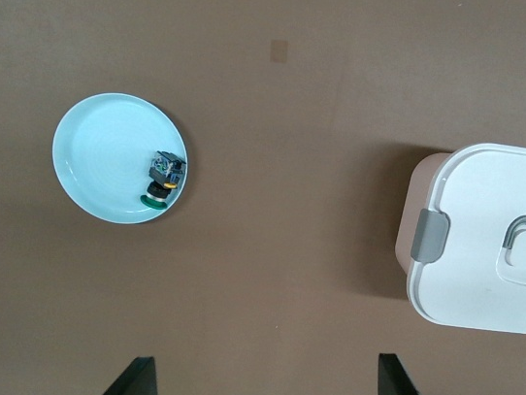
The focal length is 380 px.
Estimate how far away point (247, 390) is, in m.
0.673
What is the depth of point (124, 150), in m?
0.545
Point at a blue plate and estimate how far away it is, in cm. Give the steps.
Position in the image: (108, 140)
Edges: (75, 202), (163, 114)
Size in the image = √((163 - 75)² + (202 - 114)²) = 124 px
Real size ≈ 18.3 cm
Distance = focal length × real size / size in the image = 380 × 18.3 / 124 = 56.1 cm
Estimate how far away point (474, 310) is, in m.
0.484
